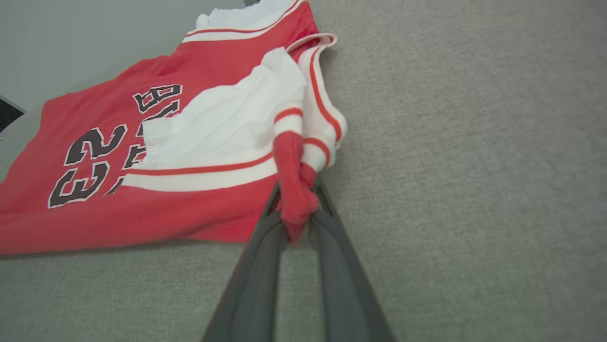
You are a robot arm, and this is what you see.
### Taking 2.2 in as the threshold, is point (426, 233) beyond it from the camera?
Yes.

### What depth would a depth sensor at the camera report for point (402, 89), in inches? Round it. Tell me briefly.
The camera's distance to point (402, 89) comes out to 6 in.

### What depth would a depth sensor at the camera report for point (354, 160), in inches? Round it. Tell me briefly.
From the lens, point (354, 160) is about 6 in away.

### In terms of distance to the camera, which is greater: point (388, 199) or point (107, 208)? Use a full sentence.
Of point (388, 199) and point (107, 208), the one with the larger depth is point (107, 208).

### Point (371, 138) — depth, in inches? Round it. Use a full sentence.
The estimated depth of point (371, 138) from the camera is 6 in.

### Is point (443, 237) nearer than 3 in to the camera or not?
No.

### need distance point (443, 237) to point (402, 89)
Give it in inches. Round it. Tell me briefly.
Straight-line distance, point (443, 237) to point (402, 89): 4 in.

